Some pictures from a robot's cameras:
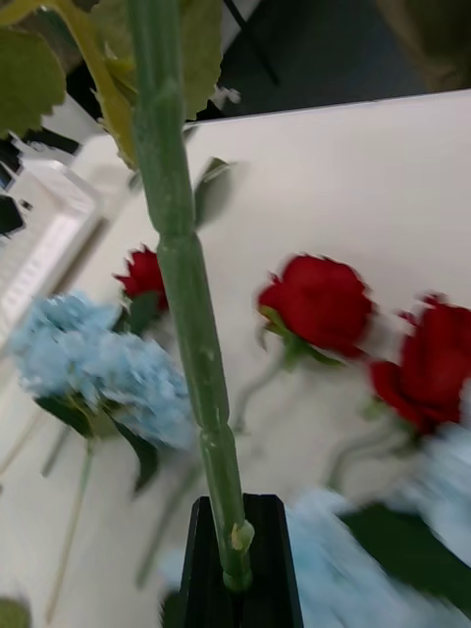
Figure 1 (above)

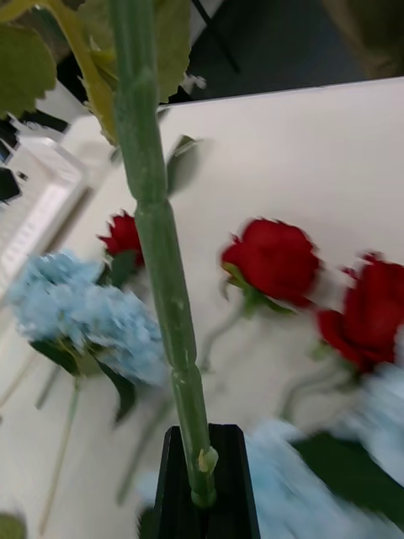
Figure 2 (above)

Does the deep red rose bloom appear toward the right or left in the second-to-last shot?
right
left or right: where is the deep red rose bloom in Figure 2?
right
